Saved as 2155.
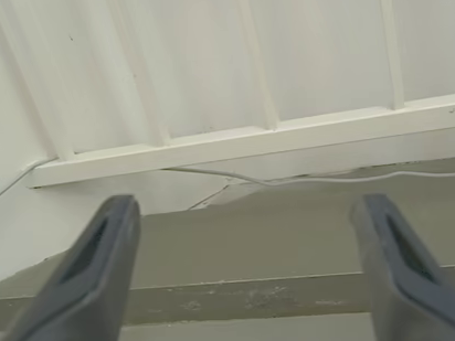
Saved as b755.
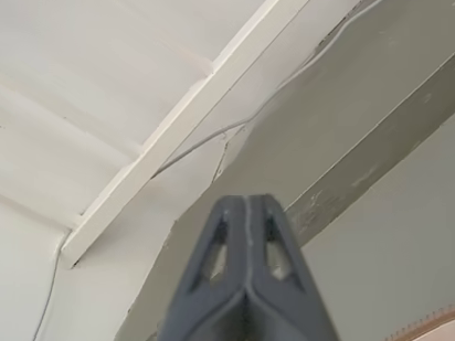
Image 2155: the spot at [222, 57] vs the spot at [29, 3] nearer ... spot at [29, 3]
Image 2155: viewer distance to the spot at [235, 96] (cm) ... 110.1
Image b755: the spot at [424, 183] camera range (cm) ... 71.6
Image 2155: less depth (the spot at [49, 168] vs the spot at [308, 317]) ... spot at [308, 317]
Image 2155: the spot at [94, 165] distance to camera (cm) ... 95.3
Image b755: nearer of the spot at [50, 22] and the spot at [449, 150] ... spot at [449, 150]
